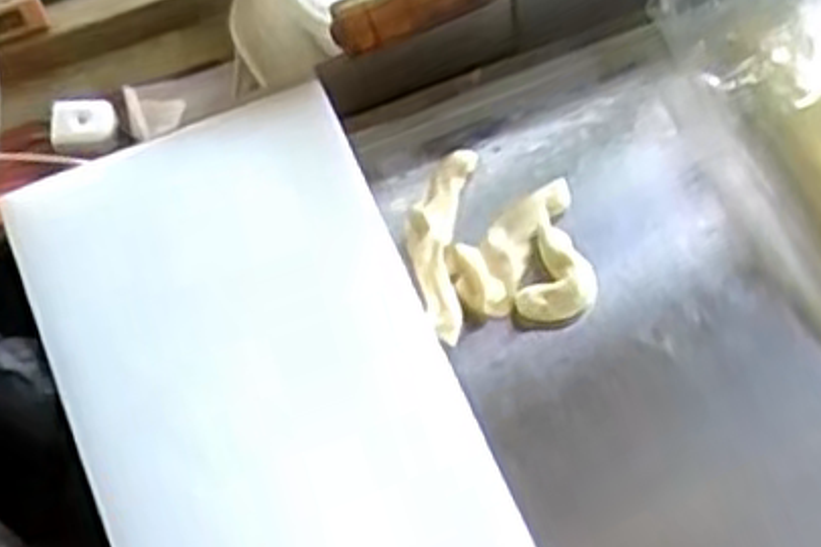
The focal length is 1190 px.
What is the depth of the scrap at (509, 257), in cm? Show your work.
Endpoints: (520, 198), (560, 326)
True size ≈ 7.2 cm
Size in the image = √((560 − 520)² + (326 − 198)²) = 134 px
Depth = focal length × true size / size in the image = 1190 × 7.2 / 134 = 63.9 cm
